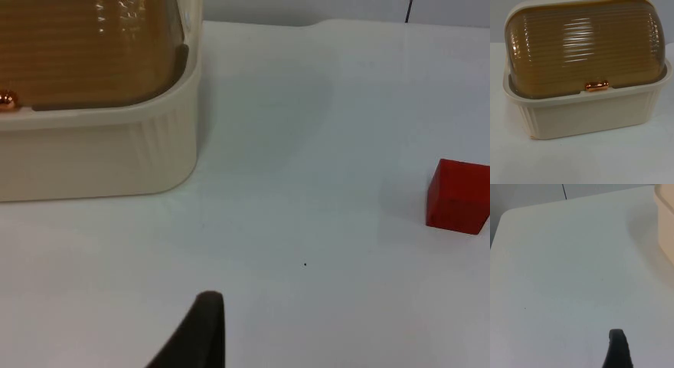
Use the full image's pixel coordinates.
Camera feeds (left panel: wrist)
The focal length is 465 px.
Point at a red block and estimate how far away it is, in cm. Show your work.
Location: (457, 196)
Edge pixels: (454, 231), (464, 163)
Size in the image = √((464 - 454)² + (231 - 163)²) = 69 px
True size ≈ 6.7 cm
Distance = focal length × true size / size in the image = 465 × 6.7 / 69 = 45.2 cm
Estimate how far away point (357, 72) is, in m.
0.637
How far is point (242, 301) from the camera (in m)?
0.420
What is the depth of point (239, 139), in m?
0.560
